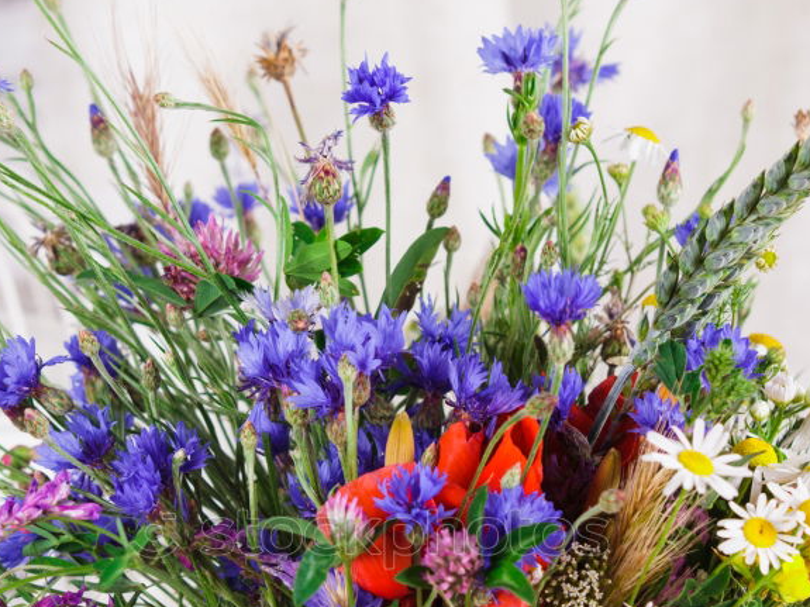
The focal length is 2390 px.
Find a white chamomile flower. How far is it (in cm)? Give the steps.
Position in the image: (696, 461)
Edges: (648, 442), (743, 475)
Apparent size = √((743 − 648)² + (475 − 442)²) = 101 px
Actual size ≈ 2.5 cm
Depth = focal length × actual size / apparent size = 2390 × 2.5 / 101 = 59.2 cm
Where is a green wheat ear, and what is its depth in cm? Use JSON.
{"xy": [800, 182], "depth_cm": 59.9}
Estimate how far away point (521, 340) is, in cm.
69.7
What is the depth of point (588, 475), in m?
0.664
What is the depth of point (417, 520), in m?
0.614
